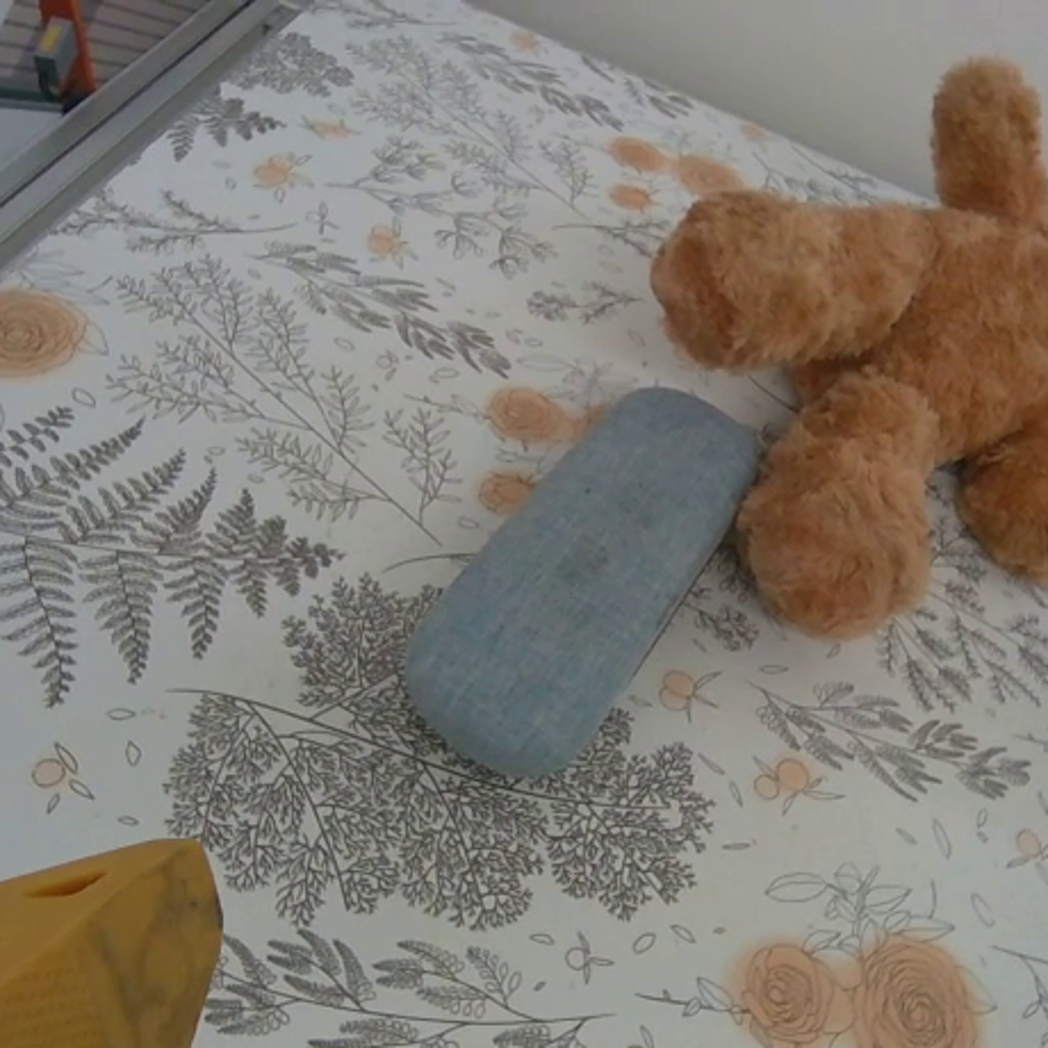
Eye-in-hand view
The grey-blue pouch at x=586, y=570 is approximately 6.0 centimeters in width.
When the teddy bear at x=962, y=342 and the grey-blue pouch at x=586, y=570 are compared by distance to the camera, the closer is the grey-blue pouch.
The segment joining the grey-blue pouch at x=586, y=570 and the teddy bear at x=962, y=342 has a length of 18.3 centimeters.
